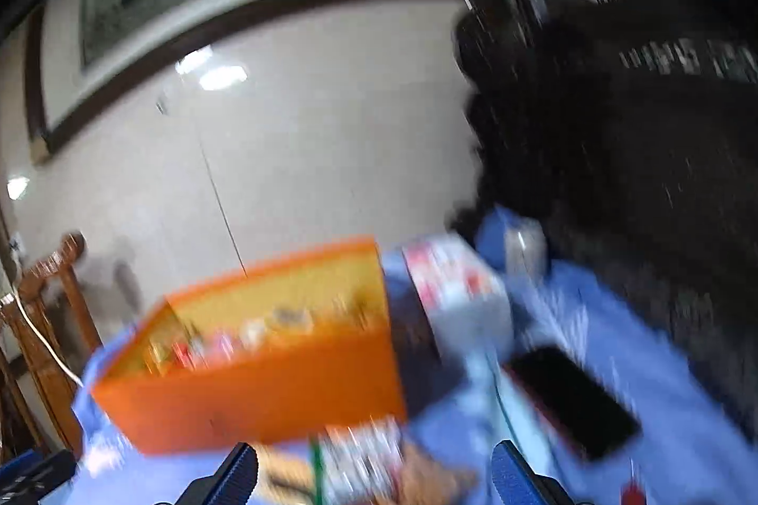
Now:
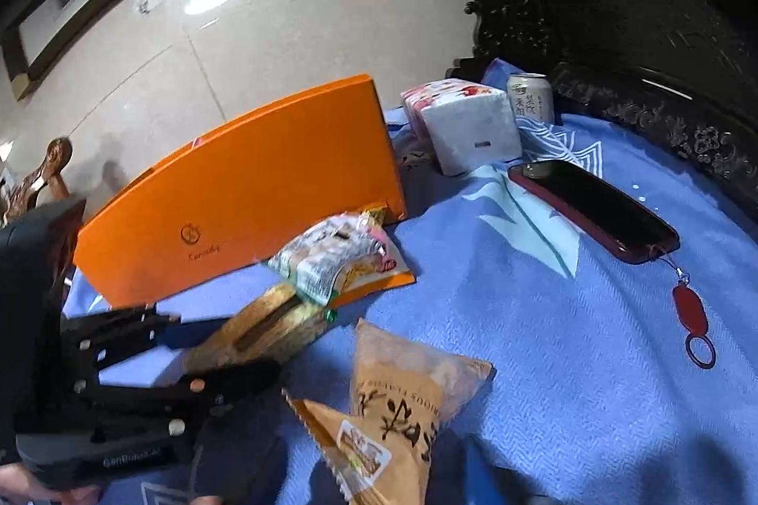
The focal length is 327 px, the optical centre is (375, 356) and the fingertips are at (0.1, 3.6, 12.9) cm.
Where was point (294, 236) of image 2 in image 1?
[310, 436]
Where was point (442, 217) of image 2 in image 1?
[438, 428]
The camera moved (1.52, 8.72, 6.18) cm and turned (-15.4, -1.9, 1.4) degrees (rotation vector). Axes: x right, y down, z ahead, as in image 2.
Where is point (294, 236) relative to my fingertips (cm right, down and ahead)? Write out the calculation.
Same point in image 1: (310, 436)
Lens distortion: too large to triangulate
Depth by eye ≈ 24.1 cm
Right of the camera ≈ -6.4 cm
Down from the camera ≈ -9.6 cm
Offset = (right, down, depth) - fingertips = (-6.4, -9.6, 24.1) - (0.1, 3.6, 12.9) = (-6.5, -13.2, 11.2) cm
Between the fingers? no
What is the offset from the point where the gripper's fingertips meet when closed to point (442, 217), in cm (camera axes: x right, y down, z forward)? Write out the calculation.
Same point in image 1: (438, 428)
Lens distortion: too large to triangulate
Depth by eye ≈ 22.5 cm
Right of the camera ≈ 5.0 cm
Down from the camera ≈ -10.5 cm
Offset = (right, down, depth) - fingertips = (5.0, -10.5, 22.5) - (0.1, 3.6, 12.9) = (4.9, -14.1, 9.6) cm
Between the fingers? no
